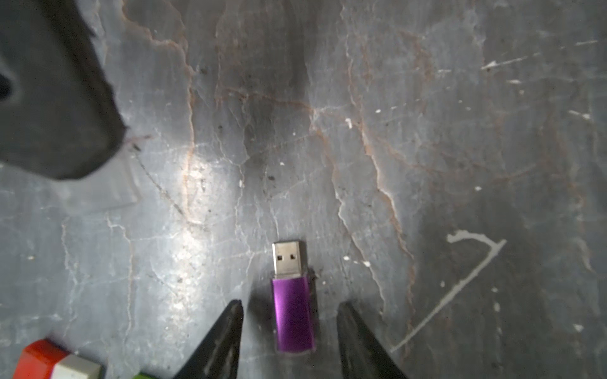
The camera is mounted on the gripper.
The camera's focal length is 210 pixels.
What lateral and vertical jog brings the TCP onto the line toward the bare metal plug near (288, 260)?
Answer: left: 0.3 centimeters, then up: 1.8 centimeters
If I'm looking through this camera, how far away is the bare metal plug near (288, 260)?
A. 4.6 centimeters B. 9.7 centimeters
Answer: B
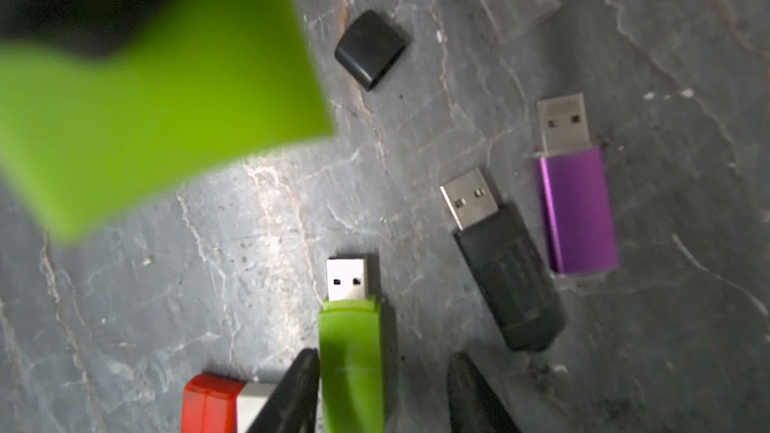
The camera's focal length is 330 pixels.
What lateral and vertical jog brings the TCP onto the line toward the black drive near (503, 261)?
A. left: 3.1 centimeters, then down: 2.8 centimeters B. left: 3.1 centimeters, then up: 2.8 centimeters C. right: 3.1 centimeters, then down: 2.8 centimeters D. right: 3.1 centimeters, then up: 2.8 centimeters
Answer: D
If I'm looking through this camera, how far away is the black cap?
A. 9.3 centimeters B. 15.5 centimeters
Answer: A
